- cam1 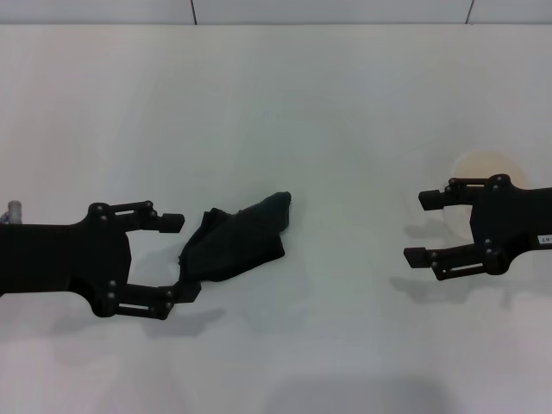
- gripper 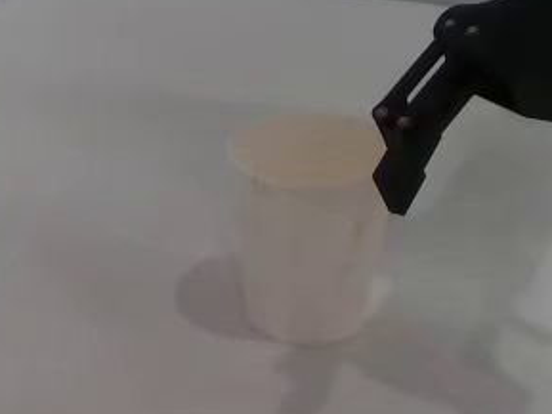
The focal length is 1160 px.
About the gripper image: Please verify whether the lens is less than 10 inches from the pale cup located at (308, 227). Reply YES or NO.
NO.
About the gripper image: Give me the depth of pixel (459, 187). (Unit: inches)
24.6
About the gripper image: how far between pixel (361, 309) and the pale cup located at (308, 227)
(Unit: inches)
2.3
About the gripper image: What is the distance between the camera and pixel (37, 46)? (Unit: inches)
30.3
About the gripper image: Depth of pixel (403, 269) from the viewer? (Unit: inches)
21.5
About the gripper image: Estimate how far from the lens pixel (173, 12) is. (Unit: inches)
33.4
